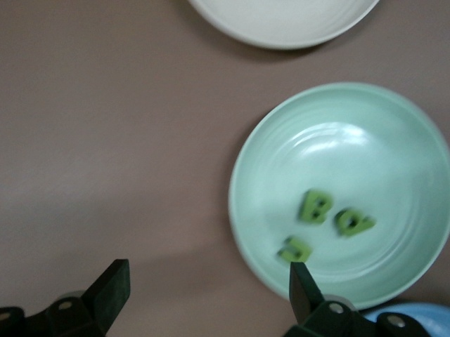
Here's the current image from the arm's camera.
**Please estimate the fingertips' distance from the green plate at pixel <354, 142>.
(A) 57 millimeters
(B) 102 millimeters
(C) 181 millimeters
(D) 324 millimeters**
C

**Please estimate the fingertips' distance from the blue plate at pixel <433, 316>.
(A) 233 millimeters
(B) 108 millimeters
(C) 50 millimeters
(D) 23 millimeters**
A

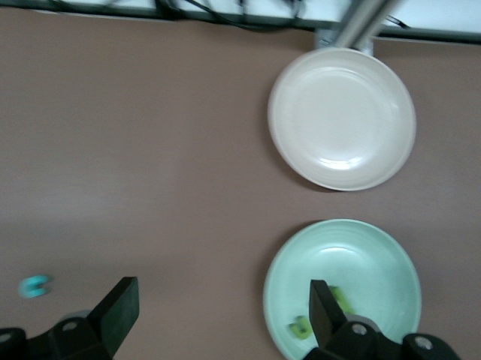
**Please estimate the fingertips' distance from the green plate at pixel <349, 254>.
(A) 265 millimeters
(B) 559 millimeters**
A

